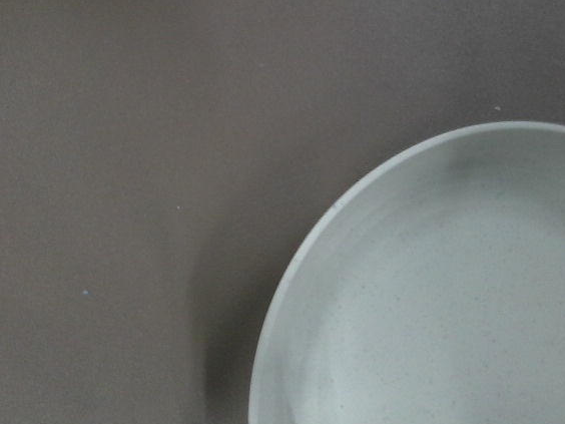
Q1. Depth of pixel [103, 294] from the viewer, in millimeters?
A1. 171 mm

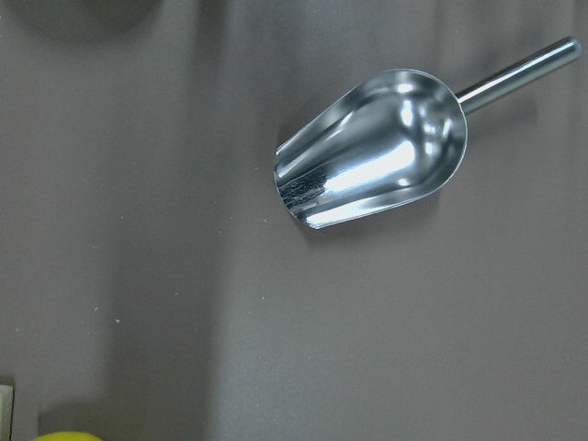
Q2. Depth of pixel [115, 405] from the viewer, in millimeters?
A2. 340 mm

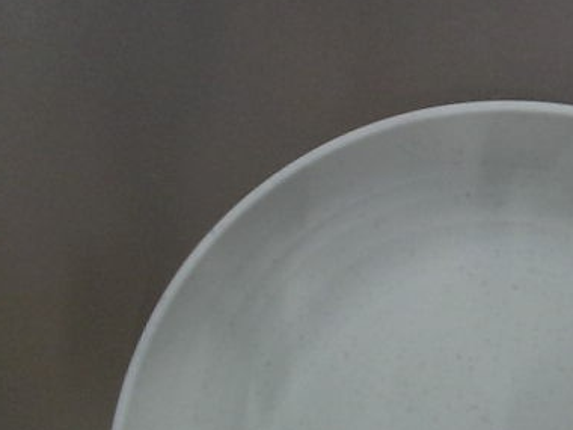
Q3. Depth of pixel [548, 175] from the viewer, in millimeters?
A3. 192 mm

